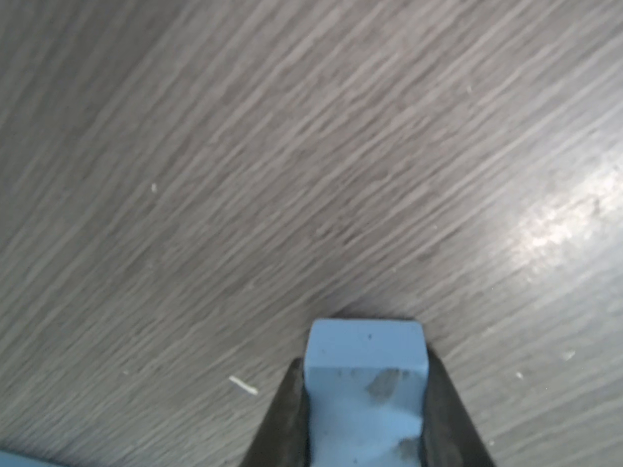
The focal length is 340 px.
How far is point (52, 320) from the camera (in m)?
0.10
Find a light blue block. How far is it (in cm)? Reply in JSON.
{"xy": [366, 358], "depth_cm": 7.8}
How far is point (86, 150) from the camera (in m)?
0.09
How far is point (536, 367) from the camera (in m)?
0.09
